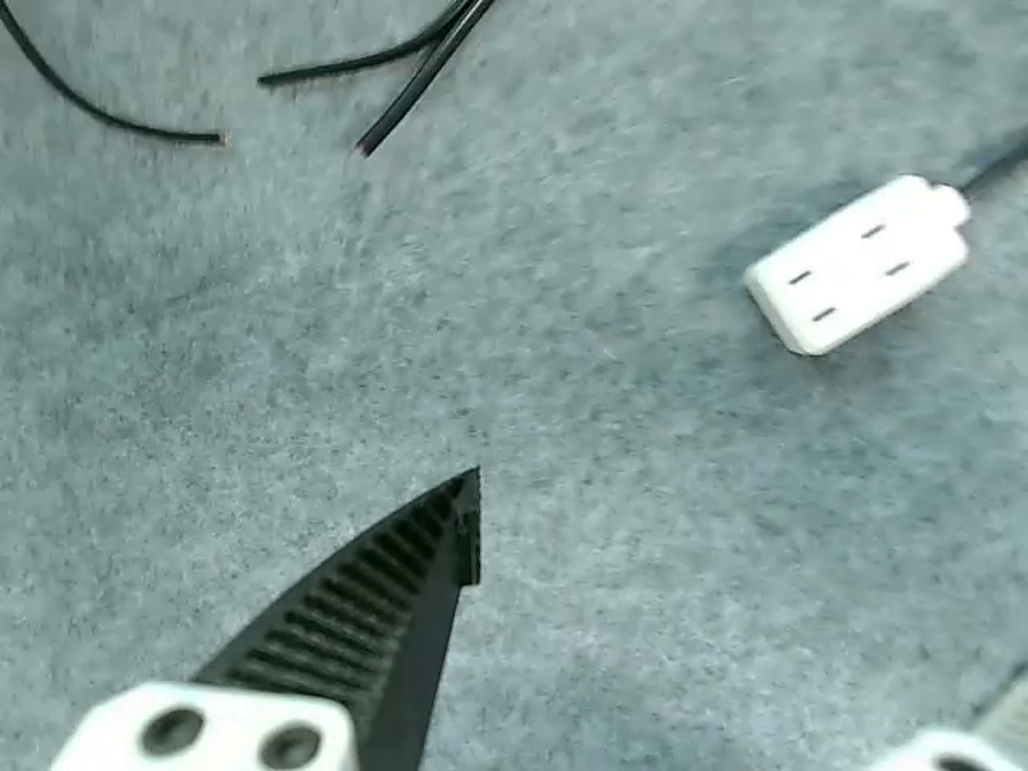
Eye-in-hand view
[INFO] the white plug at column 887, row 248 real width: 3.0 centimeters.
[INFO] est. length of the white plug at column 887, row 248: 5.8 centimeters.
